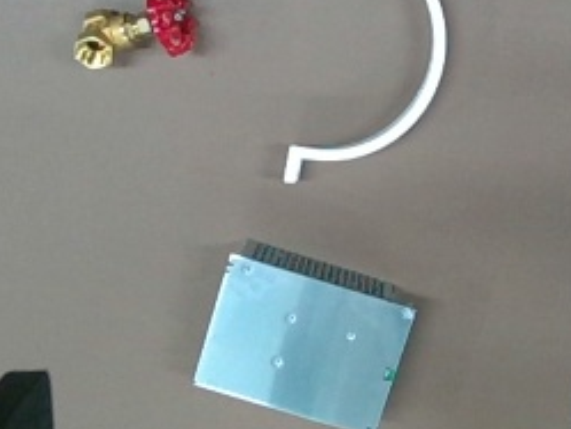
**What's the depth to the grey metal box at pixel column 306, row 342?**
60.1 cm

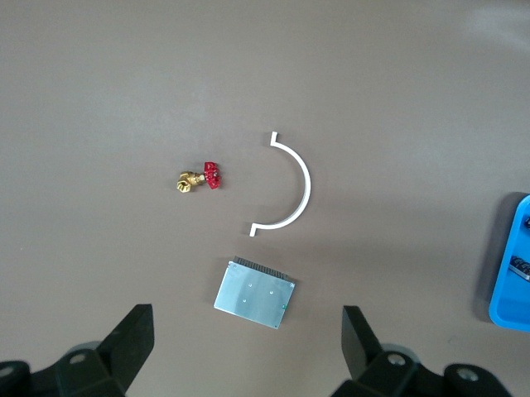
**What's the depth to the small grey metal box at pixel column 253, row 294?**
60.3 cm

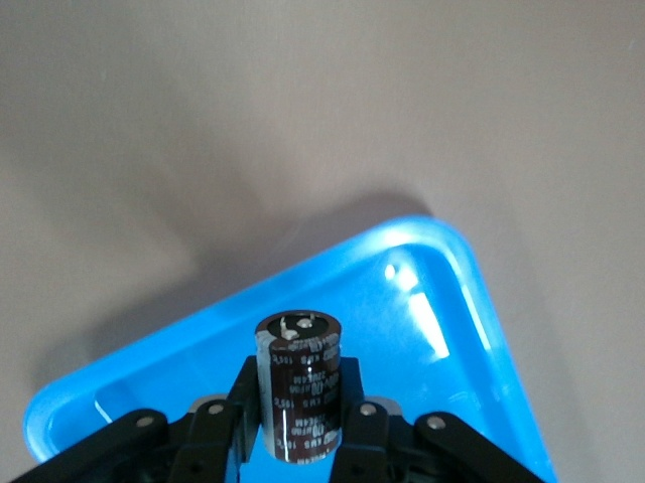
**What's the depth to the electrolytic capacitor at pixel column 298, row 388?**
13.1 cm

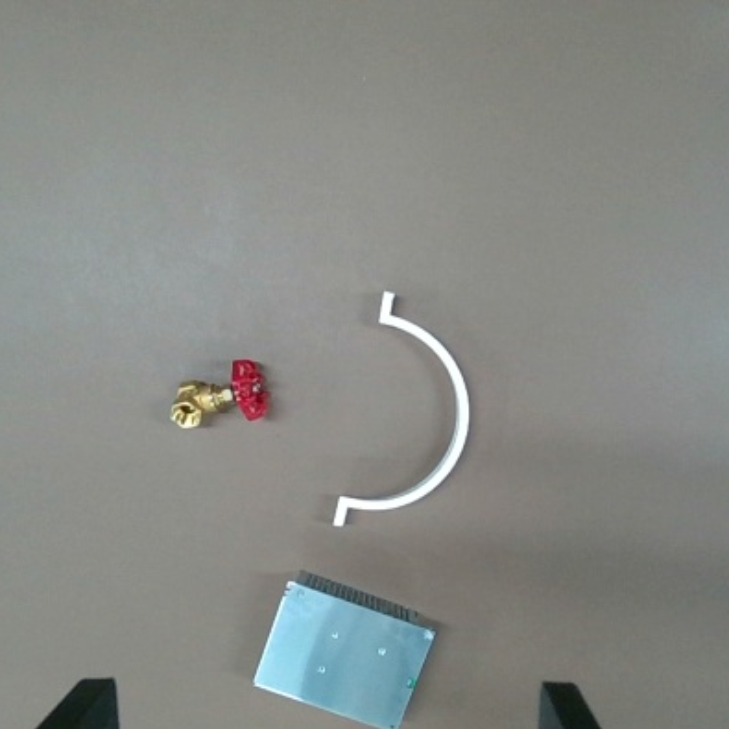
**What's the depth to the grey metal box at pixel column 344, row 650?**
60.2 cm

